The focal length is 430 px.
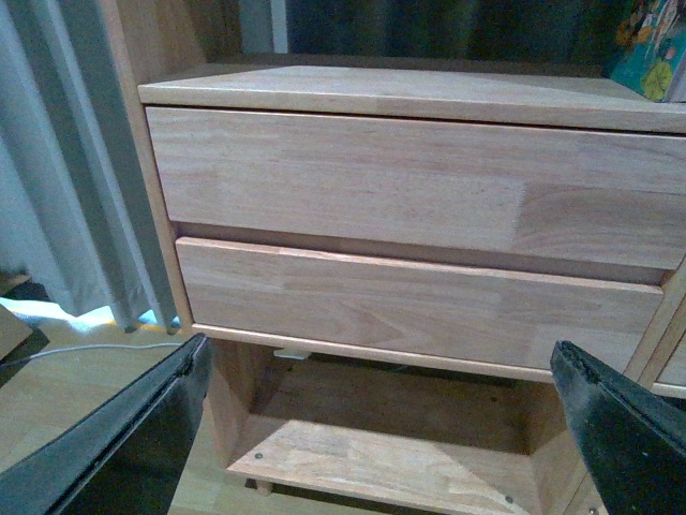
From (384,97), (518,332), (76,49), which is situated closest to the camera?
(384,97)

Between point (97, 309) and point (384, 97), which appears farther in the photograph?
point (97, 309)

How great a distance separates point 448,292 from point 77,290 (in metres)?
1.131

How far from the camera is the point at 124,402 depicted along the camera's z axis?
0.245ft

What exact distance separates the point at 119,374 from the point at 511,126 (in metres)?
1.061

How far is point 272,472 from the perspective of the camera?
29.06 inches

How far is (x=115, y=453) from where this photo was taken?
6.6cm

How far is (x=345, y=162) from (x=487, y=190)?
137mm

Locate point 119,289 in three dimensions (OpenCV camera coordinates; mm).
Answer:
(-602, 71, 1148)

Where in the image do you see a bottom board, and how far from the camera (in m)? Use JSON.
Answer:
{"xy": [375, 467], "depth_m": 0.747}

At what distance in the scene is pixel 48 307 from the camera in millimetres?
1277

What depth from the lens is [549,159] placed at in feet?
1.235

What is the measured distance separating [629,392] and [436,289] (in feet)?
1.290

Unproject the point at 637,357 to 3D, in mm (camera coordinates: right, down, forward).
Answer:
(328, 106, 471)

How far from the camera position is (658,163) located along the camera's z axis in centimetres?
36.4

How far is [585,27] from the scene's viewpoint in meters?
0.627

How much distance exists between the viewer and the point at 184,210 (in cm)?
47.9

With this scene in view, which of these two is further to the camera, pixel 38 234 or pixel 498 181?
pixel 38 234

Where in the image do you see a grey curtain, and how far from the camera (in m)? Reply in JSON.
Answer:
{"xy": [64, 182], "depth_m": 0.935}
